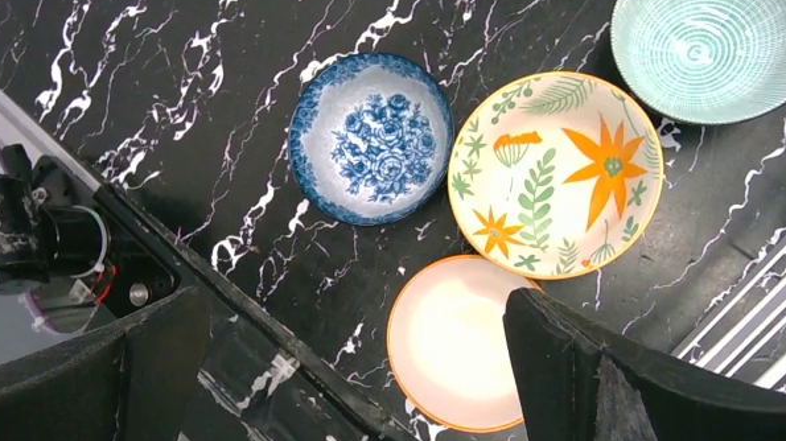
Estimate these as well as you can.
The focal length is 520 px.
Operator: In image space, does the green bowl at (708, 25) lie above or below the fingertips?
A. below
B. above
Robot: B.
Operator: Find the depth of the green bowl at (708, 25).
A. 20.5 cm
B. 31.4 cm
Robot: B.
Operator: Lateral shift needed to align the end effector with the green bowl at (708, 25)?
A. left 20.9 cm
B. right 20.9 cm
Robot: B.
